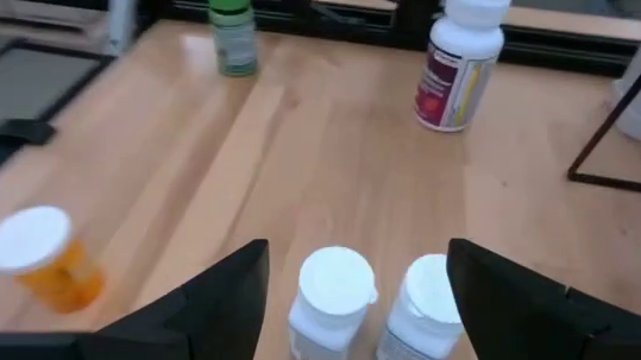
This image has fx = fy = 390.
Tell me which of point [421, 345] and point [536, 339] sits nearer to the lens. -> point [536, 339]
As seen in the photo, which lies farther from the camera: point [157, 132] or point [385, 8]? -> point [385, 8]
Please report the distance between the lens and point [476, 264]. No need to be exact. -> 0.09 meters
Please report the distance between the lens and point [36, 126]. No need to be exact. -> 0.38 meters
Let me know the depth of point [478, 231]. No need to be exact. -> 0.32 meters
